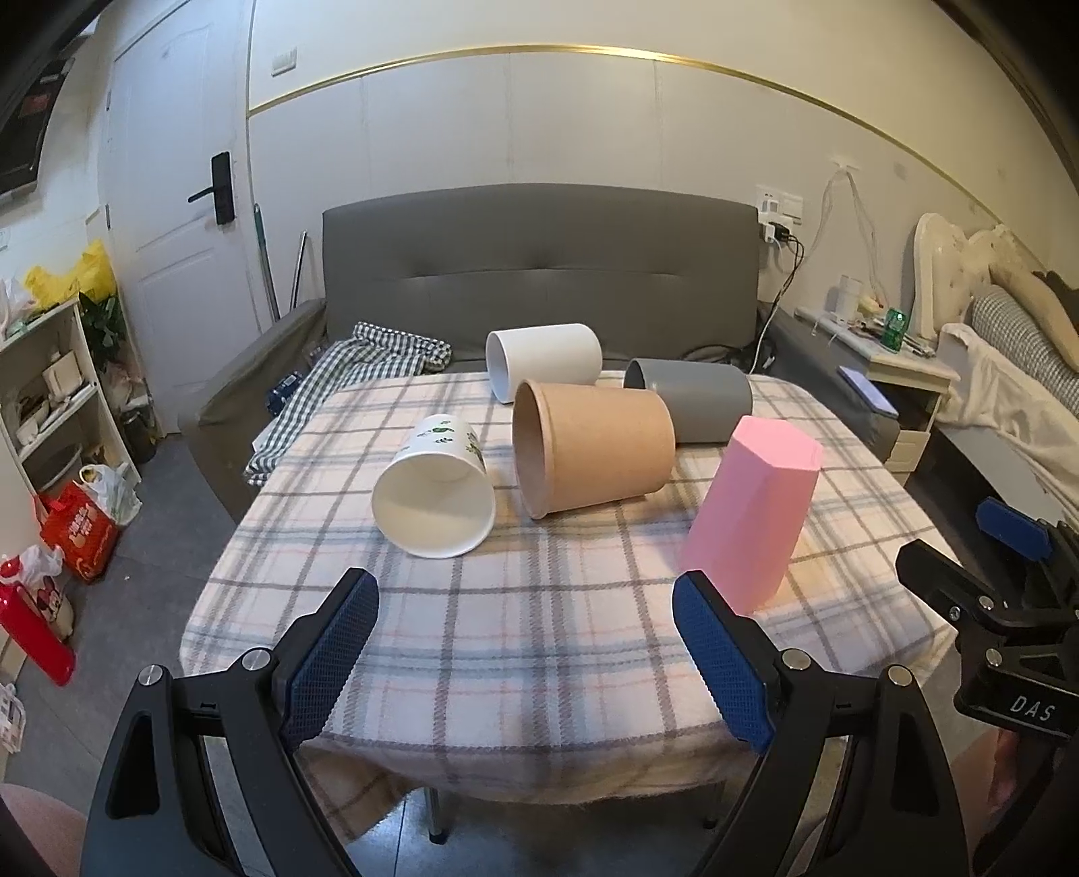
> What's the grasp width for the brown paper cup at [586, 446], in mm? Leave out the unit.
71
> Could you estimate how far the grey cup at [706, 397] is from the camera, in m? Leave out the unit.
0.301
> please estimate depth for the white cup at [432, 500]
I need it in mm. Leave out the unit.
243
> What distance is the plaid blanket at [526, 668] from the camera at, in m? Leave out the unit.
0.183
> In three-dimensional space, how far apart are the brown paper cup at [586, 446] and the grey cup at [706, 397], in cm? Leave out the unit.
13.8
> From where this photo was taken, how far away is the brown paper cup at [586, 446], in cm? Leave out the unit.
22.8
